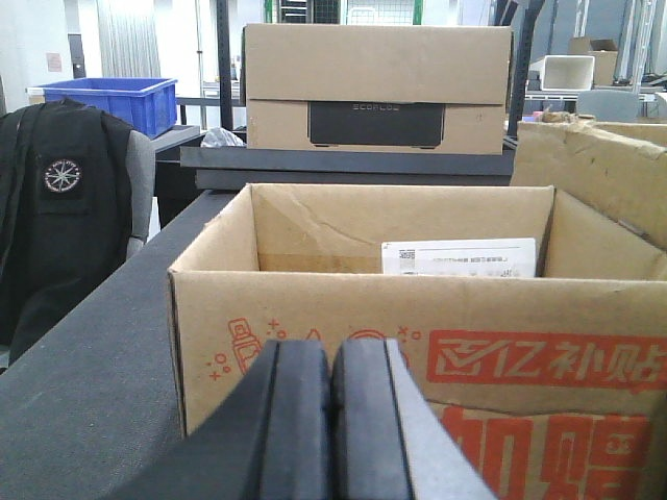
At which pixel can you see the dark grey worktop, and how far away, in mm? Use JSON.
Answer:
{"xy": [94, 386], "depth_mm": 386}

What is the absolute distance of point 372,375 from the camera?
8.8 centimetres

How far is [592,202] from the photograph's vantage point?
326 mm

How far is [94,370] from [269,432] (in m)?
0.384

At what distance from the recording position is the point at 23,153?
1045 millimetres

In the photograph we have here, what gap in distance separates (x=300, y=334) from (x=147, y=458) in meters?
0.166

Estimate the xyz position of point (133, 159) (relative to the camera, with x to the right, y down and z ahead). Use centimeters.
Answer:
(-40.7, -14.6, 112.7)

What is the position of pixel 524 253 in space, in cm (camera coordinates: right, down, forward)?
(14.0, 1.9, 35.2)

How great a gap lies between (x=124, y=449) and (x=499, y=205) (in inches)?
11.77

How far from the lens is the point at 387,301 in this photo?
0.213m

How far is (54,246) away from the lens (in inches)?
41.78

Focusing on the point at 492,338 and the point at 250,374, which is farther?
the point at 492,338

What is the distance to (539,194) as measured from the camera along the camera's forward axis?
371 mm

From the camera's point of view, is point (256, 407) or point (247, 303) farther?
point (247, 303)

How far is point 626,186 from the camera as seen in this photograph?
292mm

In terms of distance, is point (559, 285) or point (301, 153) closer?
point (559, 285)

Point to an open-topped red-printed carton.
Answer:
(313, 333)

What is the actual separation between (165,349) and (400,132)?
0.653m

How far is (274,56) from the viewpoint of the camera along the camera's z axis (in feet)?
2.987
